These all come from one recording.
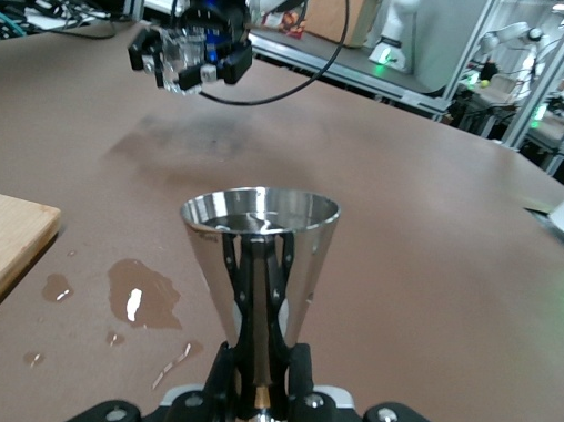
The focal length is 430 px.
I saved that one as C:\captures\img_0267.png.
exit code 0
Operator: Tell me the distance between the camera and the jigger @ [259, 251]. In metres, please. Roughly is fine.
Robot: 0.11 meters
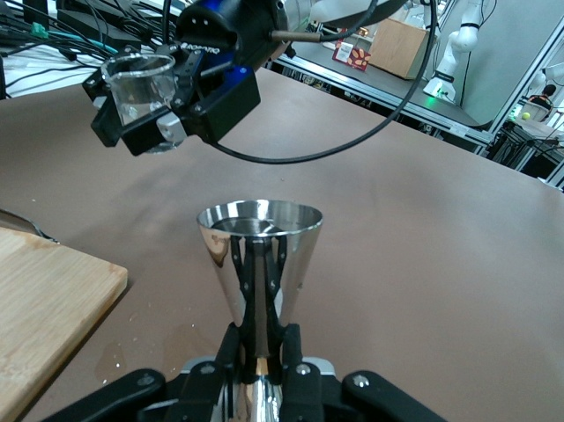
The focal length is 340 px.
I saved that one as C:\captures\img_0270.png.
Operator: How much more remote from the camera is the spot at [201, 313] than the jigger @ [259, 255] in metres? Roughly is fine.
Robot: 0.16 meters
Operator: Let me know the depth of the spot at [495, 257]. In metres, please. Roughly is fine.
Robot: 0.54 meters
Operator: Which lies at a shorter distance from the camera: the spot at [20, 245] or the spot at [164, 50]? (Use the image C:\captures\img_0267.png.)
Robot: the spot at [20, 245]
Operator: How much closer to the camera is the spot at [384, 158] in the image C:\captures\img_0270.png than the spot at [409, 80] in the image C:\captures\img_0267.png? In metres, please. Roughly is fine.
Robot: 1.46 meters
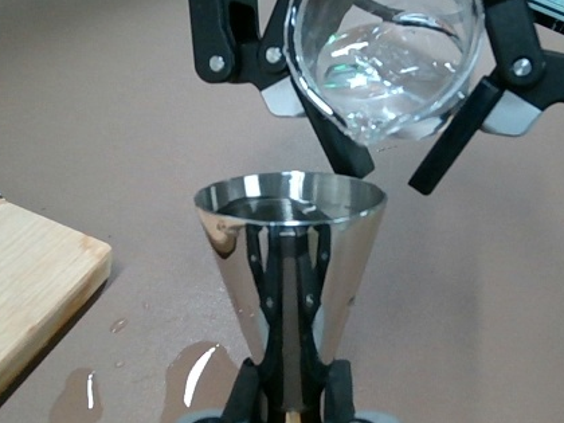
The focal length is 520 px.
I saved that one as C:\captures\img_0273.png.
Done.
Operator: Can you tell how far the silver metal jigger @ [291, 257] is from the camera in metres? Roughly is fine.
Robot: 0.11 meters
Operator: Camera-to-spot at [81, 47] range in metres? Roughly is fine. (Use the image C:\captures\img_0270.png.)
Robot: 0.68 meters
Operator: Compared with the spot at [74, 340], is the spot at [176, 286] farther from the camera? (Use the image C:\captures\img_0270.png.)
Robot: yes
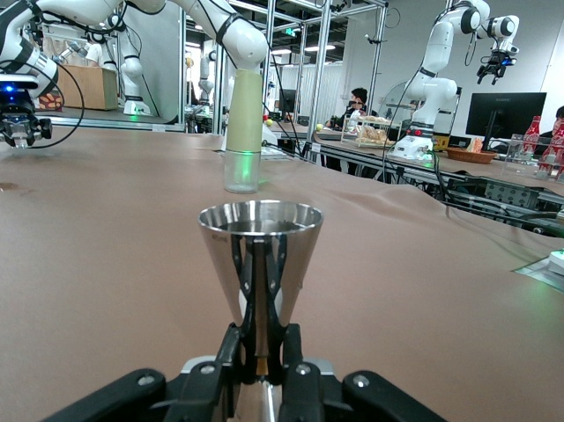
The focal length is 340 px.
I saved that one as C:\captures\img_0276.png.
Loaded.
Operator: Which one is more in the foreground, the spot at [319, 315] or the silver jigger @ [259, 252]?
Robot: the silver jigger @ [259, 252]
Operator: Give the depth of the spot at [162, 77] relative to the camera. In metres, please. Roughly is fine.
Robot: 2.69 meters
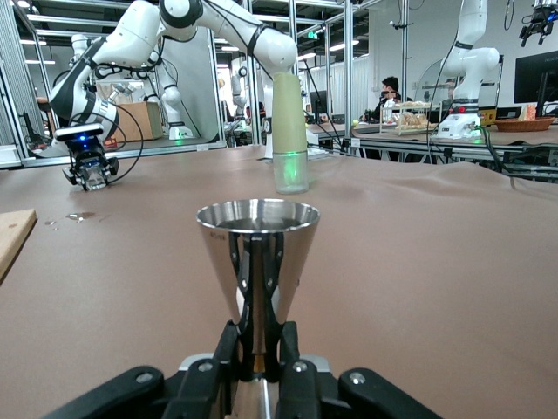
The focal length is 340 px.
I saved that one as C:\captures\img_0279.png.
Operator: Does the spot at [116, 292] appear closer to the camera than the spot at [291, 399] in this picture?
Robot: no
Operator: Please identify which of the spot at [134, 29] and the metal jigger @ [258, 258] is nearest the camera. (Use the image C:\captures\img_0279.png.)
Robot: the metal jigger @ [258, 258]
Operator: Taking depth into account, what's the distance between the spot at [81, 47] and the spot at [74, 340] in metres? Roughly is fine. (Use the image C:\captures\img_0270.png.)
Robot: 0.69 meters
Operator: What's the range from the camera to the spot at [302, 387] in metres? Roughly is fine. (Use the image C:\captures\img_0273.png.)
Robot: 0.14 meters
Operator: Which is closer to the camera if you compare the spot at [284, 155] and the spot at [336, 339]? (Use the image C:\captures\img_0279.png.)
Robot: the spot at [336, 339]
